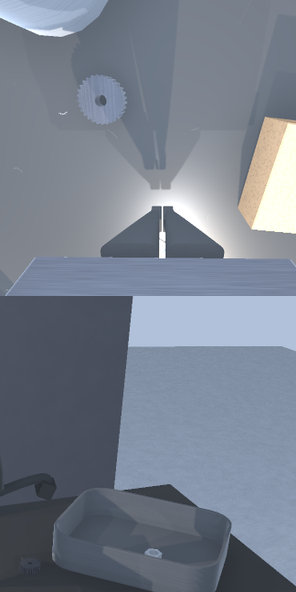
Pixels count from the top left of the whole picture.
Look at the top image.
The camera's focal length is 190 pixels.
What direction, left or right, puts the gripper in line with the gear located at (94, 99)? Left.
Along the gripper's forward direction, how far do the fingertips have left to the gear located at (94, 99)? 0.7 cm.
